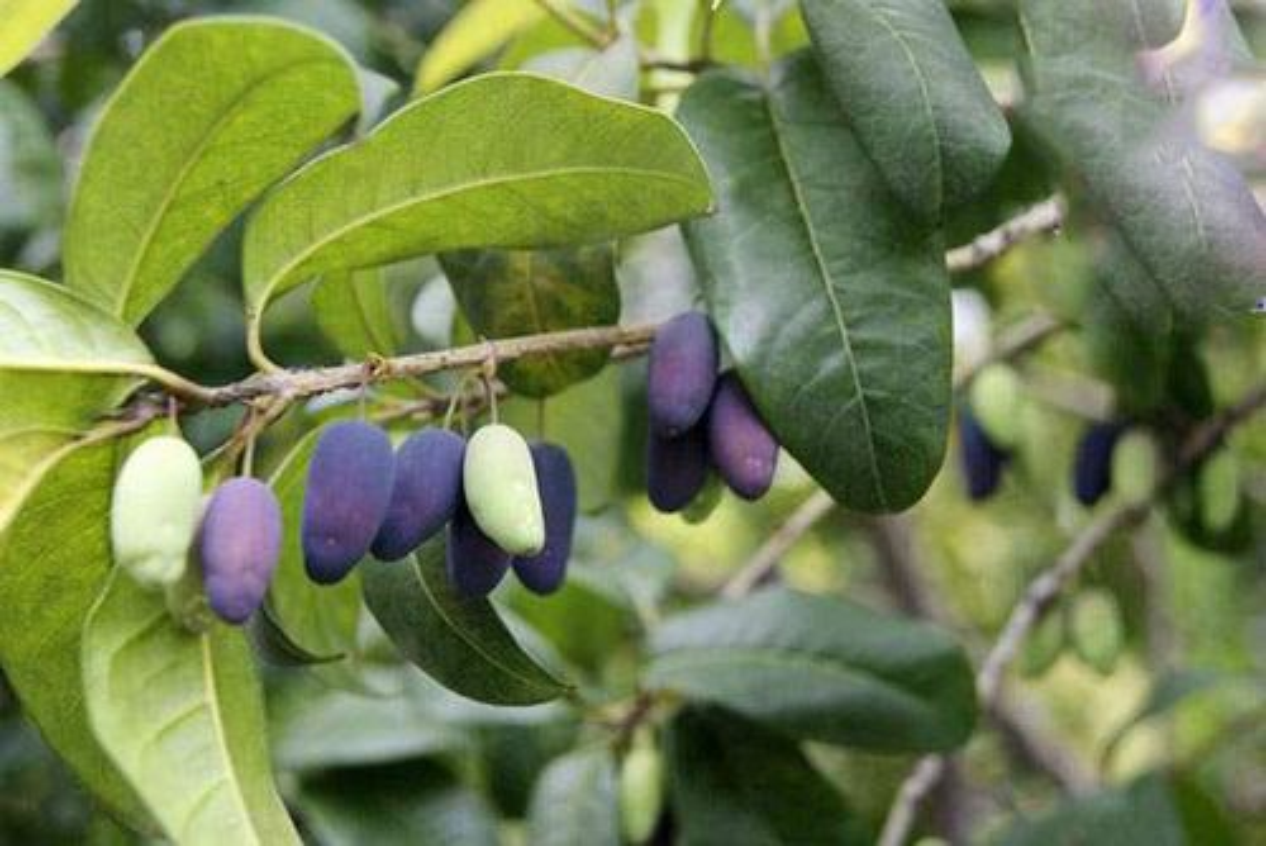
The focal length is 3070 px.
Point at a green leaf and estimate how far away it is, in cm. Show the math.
Location: (477, 181)
Endpoints: (249, 231), (684, 140)
Size in pixels = √((684 − 249)² + (231 − 140)²) = 444 px
True size ≈ 6.0 cm
Depth = focal length × true size / size in pixels = 3070 × 6.0 / 444 = 41.5 cm
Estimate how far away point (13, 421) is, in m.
0.388
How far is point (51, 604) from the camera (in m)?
0.409
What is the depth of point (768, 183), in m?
0.434
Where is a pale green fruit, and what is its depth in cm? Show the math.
Location: (155, 510)
Endpoints: (145, 583), (168, 436)
Size in pixels = √((168 − 145)² + (583 − 436)²) = 149 px
True size ≈ 1.8 cm
Depth = focal length × true size / size in pixels = 3070 × 1.8 / 149 = 37.1 cm
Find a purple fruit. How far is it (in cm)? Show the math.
Location: (345, 497)
Endpoints: (325, 583), (363, 424)
Size in pixels = √((363 − 325)² + (583 − 424)²) = 163 px
True size ≈ 2.1 cm
Depth = focal length × true size / size in pixels = 3070 × 2.1 / 163 = 39.6 cm
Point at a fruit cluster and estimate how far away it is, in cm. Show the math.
Location: (700, 421)
Endpoints: (677, 317), (712, 502)
Size in pixels = √((712 − 677)² + (502 − 317)²) = 188 px
True size ≈ 2.6 cm
Depth = focal length × true size / size in pixels = 3070 × 2.6 / 188 = 42.5 cm
